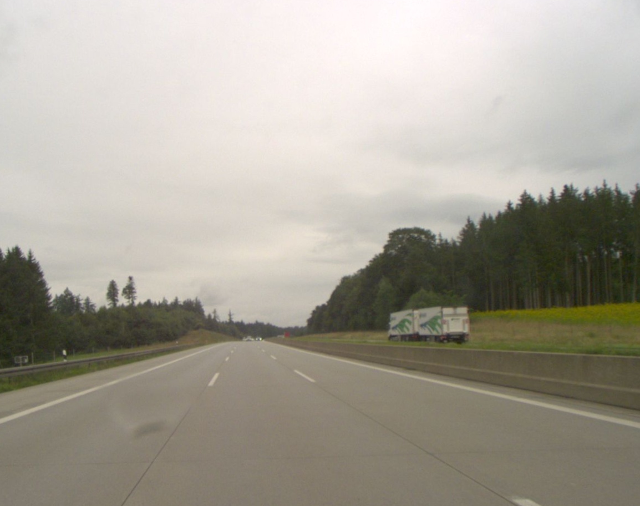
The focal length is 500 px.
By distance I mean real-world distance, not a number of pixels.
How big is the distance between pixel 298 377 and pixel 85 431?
1123 cm

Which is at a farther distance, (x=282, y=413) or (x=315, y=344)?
(x=315, y=344)

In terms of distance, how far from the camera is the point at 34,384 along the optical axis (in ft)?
56.2

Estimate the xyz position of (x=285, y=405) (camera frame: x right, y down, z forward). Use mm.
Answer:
(-880, 3582, 11631)

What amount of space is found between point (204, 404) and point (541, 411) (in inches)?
294

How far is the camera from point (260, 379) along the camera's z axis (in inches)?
721

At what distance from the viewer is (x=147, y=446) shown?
725cm

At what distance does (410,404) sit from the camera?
1156cm

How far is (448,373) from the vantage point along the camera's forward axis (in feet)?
61.1

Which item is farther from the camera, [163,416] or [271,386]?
[271,386]

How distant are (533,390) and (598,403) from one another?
2345 millimetres

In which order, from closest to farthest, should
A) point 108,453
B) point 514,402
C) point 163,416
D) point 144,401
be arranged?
point 108,453 → point 163,416 → point 514,402 → point 144,401

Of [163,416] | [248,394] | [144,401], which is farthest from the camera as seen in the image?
[248,394]

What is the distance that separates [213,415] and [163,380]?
10.0 meters

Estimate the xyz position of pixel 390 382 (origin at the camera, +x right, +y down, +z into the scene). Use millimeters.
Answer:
(2150, 4239, 16723)

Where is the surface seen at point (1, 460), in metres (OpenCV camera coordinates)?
(-4.67, 2.96, 6.30)

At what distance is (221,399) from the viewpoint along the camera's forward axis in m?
12.9

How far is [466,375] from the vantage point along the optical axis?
17331mm

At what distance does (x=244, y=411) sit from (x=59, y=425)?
3.92 meters

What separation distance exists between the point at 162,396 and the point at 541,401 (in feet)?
31.9

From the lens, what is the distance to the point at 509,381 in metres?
14.7

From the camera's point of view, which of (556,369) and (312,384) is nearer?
(556,369)

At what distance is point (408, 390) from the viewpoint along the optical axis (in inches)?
560
